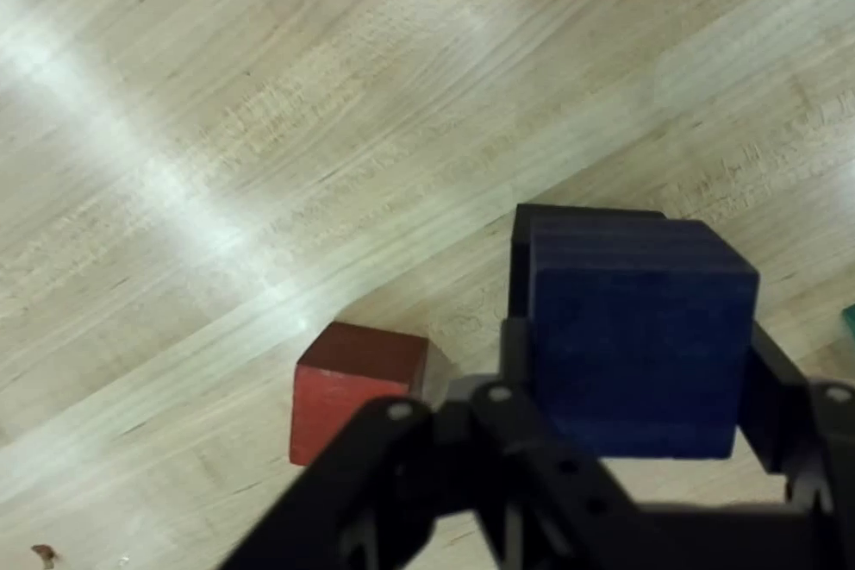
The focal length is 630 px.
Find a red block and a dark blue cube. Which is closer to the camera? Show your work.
Red block: pixel (361, 363), depth ≈ 27.9 cm
Dark blue cube: pixel (644, 285), depth ≈ 14.5 cm
Compare the depths: 14.5 < 27.9
Closer: dark blue cube
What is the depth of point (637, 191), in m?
0.287
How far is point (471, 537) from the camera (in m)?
0.351
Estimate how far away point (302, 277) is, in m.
0.309
